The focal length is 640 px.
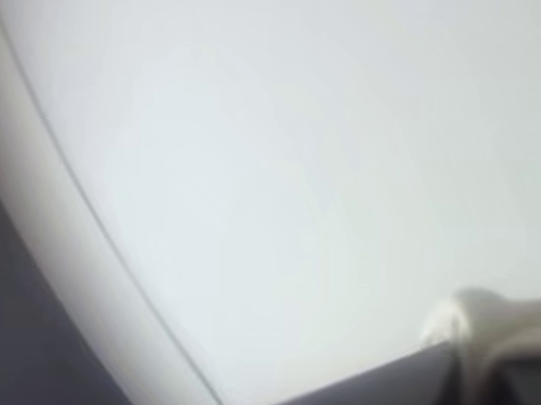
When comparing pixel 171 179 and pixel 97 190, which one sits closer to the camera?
pixel 171 179

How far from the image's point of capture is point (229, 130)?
84.6 centimetres

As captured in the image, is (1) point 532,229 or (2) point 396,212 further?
(2) point 396,212

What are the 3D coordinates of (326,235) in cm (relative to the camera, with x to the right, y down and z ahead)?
(7.1, 4.1, 81.8)

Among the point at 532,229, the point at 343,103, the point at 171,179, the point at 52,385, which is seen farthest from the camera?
the point at 52,385

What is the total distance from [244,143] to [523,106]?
39.5cm

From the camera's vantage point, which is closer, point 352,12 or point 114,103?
point 352,12

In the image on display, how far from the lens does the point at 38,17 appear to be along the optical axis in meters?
1.085

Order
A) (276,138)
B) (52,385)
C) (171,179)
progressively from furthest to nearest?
(52,385) → (171,179) → (276,138)

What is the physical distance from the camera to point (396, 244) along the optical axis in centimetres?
74.0

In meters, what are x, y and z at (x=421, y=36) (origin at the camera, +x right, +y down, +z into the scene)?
(0.139, -0.159, 0.583)

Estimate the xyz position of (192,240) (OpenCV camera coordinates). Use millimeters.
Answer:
(-131, 62, 1051)

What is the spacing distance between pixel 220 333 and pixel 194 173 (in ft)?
1.132

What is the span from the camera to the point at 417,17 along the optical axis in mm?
577

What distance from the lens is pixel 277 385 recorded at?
112.1 cm

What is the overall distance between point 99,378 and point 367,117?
4.658ft

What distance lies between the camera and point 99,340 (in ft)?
5.571

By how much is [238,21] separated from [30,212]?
1.042m

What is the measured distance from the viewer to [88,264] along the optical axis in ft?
4.749

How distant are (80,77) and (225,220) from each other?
370 mm

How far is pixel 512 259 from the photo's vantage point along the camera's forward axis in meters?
0.636

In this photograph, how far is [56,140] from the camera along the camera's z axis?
123.7 centimetres

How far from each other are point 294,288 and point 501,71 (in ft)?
1.595
